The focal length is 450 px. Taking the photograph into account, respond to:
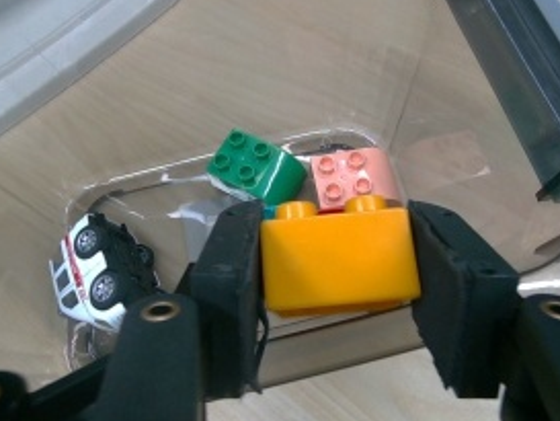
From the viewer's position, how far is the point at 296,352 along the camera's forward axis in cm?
10.5

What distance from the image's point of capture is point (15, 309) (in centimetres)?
25.0

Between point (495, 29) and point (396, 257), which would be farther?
point (495, 29)

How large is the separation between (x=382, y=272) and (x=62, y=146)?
26.2 cm

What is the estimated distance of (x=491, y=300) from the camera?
7.1cm

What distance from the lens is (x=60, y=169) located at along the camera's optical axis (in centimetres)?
28.4

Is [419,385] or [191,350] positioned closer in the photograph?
[191,350]

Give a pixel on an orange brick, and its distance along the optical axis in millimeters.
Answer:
(335, 259), 93 millimeters

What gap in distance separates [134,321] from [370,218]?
0.173 ft

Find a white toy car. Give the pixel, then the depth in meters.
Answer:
(97, 270), 0.205 meters

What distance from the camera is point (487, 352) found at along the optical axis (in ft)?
0.241

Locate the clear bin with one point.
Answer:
(522, 74)

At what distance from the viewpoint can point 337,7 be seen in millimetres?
325

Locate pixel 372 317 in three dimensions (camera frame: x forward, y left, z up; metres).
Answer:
(0.090, -0.019, -0.022)

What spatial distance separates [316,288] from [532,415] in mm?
43

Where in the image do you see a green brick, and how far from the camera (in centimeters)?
(249, 167), 24.4 centimeters

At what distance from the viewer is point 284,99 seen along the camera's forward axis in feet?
0.962

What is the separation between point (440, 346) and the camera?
0.080m

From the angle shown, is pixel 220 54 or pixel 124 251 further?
pixel 220 54

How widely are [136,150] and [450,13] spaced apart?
198mm

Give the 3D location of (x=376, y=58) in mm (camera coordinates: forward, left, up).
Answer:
(302, -66, 104)

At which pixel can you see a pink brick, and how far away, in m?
(349, 179), 0.237 m
